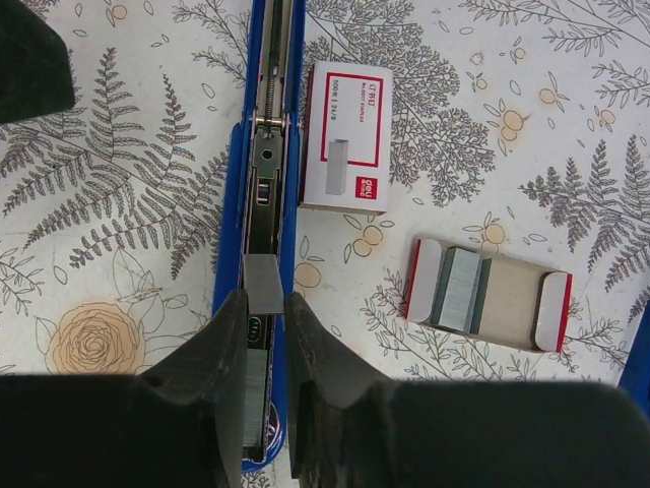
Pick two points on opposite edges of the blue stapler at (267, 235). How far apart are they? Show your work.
Real span ≈ 3.2 cm
Edges: (220, 232), (295, 237)
Apparent span = √((295 − 220)² + (237 − 232)²) = 75 px
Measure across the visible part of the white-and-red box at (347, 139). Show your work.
Real span ≈ 6.9 cm
Edges: (343, 211), (353, 64)
Apparent span = √((353 − 343)² + (211 − 64)²) = 147 px
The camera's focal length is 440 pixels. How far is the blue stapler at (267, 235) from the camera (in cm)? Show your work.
Distance from the camera = focal length × real span / apparent span = 440 × 3.2 / 75 = 18.8 cm
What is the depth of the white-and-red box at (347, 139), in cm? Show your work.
Distance from the camera = focal length × real span / apparent span = 440 × 6.9 / 147 = 20.7 cm
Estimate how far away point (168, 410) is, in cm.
4.2
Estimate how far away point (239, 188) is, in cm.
18.8
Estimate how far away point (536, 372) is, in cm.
20.4
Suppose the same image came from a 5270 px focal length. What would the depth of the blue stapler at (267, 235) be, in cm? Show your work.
Distance from the camera = focal length × real span / apparent span = 5270 × 3.2 / 75 = 224.9 cm
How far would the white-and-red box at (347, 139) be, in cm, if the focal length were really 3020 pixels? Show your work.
Distance from the camera = focal length × real span / apparent span = 3020 × 6.9 / 147 = 141.8 cm
